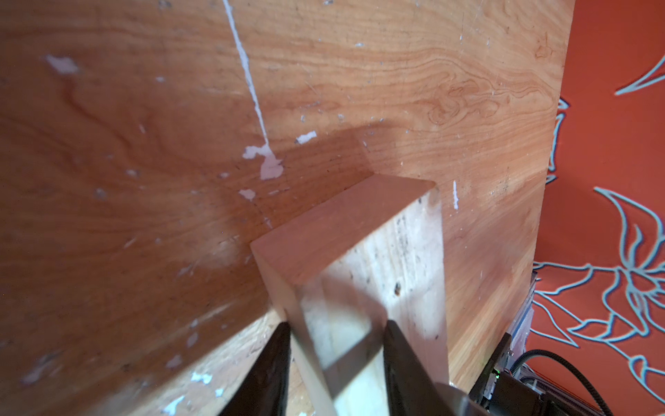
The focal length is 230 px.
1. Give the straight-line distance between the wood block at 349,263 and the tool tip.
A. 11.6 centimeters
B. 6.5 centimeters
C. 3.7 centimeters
C.
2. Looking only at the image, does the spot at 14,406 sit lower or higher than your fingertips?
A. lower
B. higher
A.
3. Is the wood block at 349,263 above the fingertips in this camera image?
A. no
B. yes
B.
